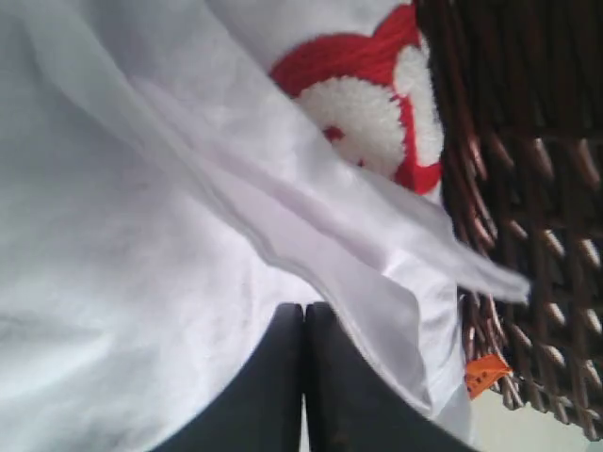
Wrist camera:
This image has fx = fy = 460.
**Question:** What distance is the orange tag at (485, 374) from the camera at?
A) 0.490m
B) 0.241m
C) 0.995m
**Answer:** B)

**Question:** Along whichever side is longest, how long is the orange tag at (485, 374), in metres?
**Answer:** 0.024m

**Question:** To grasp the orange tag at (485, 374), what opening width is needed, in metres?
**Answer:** 0.016m

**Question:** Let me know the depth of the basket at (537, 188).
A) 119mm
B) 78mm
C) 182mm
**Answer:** C)

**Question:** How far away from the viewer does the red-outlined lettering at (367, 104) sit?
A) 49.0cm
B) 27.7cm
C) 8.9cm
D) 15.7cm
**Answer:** D)

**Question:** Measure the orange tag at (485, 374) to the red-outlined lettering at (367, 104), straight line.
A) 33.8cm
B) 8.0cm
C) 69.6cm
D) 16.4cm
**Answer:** D)

